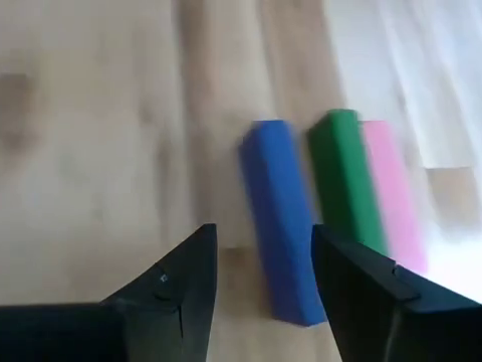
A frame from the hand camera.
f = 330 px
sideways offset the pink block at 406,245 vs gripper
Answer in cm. right 6.3
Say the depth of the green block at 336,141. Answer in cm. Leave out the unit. 13.5
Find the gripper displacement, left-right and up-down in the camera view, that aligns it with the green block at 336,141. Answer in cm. right 2.9 / up 2.4
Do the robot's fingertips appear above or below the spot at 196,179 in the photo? below
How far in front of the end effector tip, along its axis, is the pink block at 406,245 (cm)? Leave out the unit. 3.1
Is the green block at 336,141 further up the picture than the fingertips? yes
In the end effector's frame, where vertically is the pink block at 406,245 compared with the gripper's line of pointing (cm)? down 2.3
